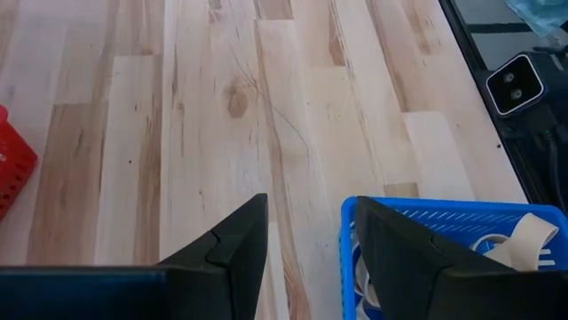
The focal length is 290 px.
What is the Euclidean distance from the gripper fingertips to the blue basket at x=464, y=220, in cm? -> Roughly 14.7 cm.
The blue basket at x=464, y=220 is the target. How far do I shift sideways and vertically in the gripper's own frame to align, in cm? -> 11.4 cm right, then 5.1 cm down.
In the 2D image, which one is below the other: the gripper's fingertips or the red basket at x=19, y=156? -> The gripper's fingertips.
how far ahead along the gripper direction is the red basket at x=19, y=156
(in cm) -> Roughly 9.1 cm.
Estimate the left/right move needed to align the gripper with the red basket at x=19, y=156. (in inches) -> 7.8 in left.
